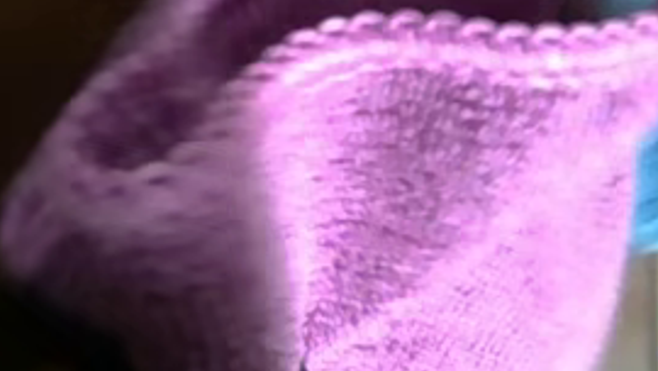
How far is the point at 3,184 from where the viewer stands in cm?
7.8

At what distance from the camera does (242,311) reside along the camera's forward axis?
6.7 cm

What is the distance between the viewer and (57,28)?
83 millimetres

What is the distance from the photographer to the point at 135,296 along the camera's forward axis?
0.066 metres

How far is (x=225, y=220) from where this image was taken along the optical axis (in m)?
0.065

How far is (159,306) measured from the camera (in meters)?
0.065

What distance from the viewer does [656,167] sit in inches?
14.86

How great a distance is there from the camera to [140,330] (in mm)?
67
